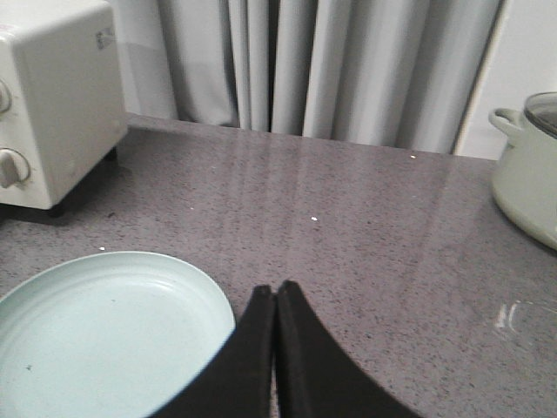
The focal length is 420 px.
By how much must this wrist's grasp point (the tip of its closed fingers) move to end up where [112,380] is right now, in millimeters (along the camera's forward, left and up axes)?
(209, 129, -105)

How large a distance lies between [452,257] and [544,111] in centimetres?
22.9

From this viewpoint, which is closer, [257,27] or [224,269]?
[224,269]

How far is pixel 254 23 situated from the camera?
25.77 inches

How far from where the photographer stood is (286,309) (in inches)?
3.80

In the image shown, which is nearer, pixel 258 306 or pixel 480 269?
pixel 258 306

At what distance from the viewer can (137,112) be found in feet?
2.444

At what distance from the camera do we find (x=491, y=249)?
516 mm

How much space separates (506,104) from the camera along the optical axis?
0.671m

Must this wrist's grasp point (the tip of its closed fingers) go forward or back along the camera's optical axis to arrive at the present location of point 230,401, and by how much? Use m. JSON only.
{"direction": "back", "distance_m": 0.053}

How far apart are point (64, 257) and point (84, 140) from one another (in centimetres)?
14.0

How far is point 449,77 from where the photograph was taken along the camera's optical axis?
67.2cm

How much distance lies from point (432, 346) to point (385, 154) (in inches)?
15.18

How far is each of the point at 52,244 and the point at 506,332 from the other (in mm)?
462

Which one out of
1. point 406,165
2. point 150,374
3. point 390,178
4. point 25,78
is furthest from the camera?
point 406,165

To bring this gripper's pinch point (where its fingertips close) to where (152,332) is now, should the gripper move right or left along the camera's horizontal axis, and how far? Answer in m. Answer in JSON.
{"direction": "left", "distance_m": 0.111}

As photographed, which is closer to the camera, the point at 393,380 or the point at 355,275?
the point at 393,380

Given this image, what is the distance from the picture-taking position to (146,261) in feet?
1.355

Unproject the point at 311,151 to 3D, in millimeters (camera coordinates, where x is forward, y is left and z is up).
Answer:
(693, -47, 79)

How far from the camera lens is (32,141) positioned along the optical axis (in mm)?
410

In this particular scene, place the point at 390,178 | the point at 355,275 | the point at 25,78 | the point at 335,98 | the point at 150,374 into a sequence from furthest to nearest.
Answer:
the point at 335,98
the point at 390,178
the point at 355,275
the point at 25,78
the point at 150,374

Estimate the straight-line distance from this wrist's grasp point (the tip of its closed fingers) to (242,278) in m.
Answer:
0.325

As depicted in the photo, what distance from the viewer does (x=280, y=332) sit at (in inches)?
3.56

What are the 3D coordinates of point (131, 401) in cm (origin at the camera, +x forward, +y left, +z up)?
(31.5, 11.0, -14.7)

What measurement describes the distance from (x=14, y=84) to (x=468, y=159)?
64.8 centimetres

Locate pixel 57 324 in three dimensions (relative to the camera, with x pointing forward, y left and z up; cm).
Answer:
(36.4, 19.0, -10.5)

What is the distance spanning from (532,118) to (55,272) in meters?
0.542
